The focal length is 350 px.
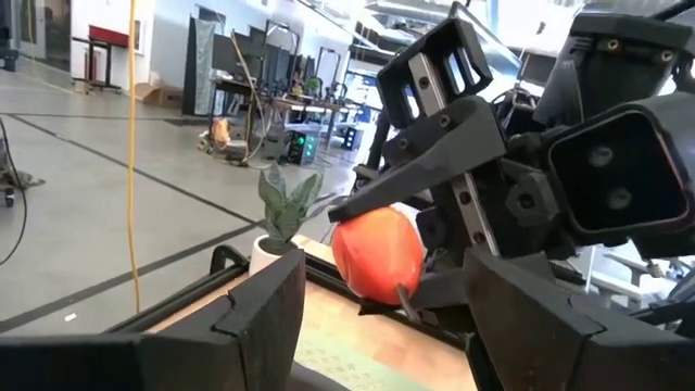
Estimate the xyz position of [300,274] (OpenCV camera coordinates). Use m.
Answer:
(-0.013, 0.020, 0.094)

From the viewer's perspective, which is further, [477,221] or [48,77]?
[48,77]

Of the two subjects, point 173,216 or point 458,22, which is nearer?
point 458,22

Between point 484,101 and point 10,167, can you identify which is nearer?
point 484,101

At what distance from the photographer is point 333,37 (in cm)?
547.5

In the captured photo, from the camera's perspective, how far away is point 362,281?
11.1 centimetres

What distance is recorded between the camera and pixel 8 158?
7.953 ft

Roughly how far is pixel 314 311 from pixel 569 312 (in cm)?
61.7

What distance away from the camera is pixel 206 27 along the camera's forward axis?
517.8cm

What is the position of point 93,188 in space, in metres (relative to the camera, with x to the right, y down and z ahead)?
(-2.074, -0.086, 2.817)

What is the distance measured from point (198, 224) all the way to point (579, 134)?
2.858 metres

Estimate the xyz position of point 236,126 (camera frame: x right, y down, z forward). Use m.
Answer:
(-1.663, -1.057, 5.119)

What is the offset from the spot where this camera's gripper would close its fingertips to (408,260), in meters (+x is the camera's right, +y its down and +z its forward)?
(0.009, 0.001, 0.003)

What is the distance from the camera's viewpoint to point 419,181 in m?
0.131

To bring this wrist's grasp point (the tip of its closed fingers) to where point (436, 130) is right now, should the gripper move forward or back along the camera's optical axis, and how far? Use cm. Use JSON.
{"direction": "forward", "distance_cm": 5.1}

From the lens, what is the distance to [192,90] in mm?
5694

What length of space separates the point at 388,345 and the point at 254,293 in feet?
1.920

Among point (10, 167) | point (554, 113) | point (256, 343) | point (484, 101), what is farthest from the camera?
point (10, 167)

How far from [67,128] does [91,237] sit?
8.723 ft

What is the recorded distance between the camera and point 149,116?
5507 mm

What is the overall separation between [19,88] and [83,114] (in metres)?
1.347

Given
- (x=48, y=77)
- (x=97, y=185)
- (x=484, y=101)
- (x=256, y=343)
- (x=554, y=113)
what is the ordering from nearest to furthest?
(x=256, y=343), (x=484, y=101), (x=554, y=113), (x=97, y=185), (x=48, y=77)

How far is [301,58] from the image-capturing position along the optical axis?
5.488m

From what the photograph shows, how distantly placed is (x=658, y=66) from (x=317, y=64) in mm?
5801

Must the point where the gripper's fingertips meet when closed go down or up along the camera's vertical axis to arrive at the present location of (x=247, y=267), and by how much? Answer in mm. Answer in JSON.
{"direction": "down", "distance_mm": 117}

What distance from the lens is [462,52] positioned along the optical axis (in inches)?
6.78

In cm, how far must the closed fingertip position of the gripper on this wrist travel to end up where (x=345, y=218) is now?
2.0
